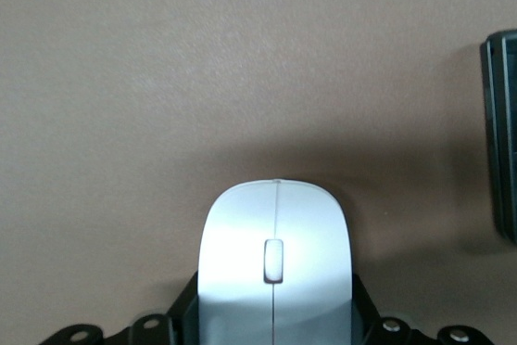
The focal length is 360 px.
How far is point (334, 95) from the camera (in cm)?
14.4
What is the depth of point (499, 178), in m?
0.142
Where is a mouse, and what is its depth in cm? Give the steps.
Position in the image: (274, 263)
Opposite edges: (197, 275), (351, 275)
Apparent size = 351 - 197 = 154 px
True size ≈ 5.8 cm
Distance from the camera = focal length * true size / apparent size = 360 * 5.8 / 154 = 13.6 cm
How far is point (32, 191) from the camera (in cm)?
15.0
